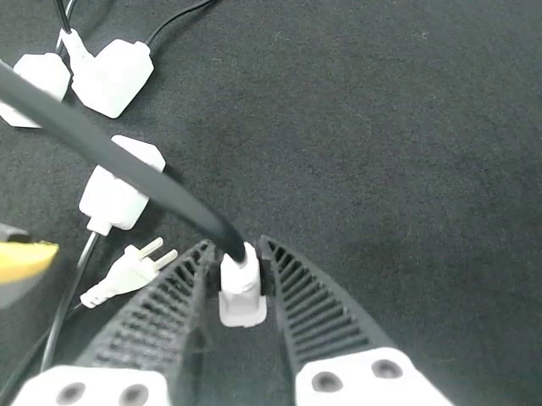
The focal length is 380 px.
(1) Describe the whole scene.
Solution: A gripper with dark fingers on white mounts holds a white connector on a dark cable above a dark, cloth-like surface. To the left lie several white electrical connectors with dark cables, including a plug with two prongs. A blurry yellow and grey object pokes in at the left edge, while the right side of the surface is mostly empty.
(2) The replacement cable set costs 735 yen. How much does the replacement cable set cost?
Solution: The replacement cable set costs 735 yen.
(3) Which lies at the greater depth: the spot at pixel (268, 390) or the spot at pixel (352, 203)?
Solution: spot at pixel (352, 203)
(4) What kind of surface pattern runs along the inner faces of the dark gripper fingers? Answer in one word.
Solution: Ridged
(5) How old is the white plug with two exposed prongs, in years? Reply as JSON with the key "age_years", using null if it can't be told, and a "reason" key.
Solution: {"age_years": null, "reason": "The photo doesn't show how old the plug is."}
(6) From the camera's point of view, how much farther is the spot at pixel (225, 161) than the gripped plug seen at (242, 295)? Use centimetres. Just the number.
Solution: 11
